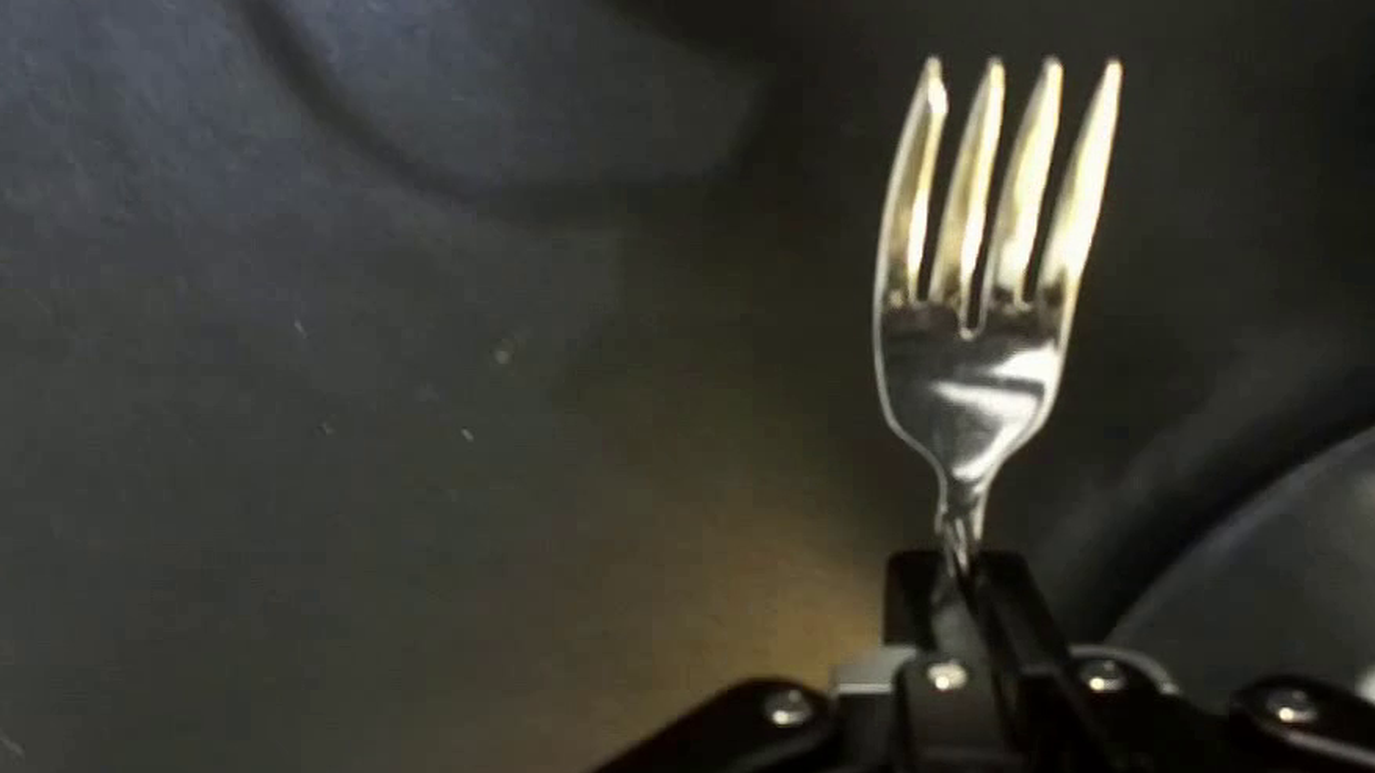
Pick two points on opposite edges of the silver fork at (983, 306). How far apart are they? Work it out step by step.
True size ≈ 2.7 cm
Endpoints: (877, 285), (1069, 324)
Size in the image = sqrt((1069 - 877)^2 + (324 - 285)^2) = 196 px
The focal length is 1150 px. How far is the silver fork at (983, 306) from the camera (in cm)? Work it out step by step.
Distance = focal length * true size / size in the image = 1150 * 2.7 / 196 = 15.8 cm
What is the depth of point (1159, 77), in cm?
21.4
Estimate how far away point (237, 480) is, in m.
0.237
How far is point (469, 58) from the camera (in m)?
0.197
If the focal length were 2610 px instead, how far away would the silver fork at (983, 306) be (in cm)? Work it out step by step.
Distance = focal length * true size / size in the image = 2610 * 2.7 / 196 = 36.0 cm
